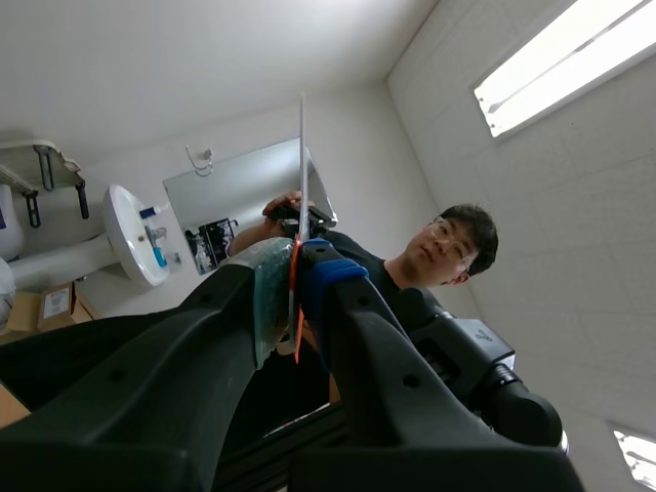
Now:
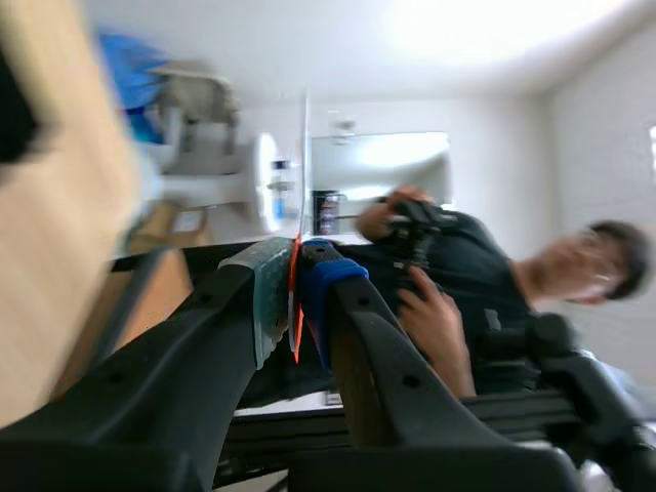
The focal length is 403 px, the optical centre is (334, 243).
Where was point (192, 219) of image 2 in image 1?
[61, 299]
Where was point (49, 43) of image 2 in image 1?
out of view
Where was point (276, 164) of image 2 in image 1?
[140, 214]
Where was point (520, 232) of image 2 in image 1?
[398, 210]
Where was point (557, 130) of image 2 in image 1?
[400, 110]
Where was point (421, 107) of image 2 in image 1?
[272, 119]
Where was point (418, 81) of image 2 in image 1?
[259, 96]
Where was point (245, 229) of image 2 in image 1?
[129, 289]
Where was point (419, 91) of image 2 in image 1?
[265, 105]
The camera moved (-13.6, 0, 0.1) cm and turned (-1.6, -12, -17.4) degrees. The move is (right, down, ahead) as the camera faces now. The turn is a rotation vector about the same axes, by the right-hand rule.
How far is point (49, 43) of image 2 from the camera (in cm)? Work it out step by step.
Same point in image 1: out of view, so can't triangulate
Depth by eye ≈ 33.3 cm
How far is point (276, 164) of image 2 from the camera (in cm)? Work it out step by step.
Same point in image 1: (140, 214)
Lens distortion: small
With the camera's turn undone = (140, 214) rotated by (1.6, 12, 17.4) degrees = (252, 164)
Disparity in x = 252 − 276 = -24 px
Pixels from centre = 252 − 334 = -82 px
Depth = (focal length × move right − pixels from centre × move ahead) ÷ disparity = (403 × (-13.6) − (-82) × 0.1) ÷ (-24) = (-5480.8 − (-8.2)) ÷ (-24) = -5472.6 ÷ (-24) = 228.0 cm
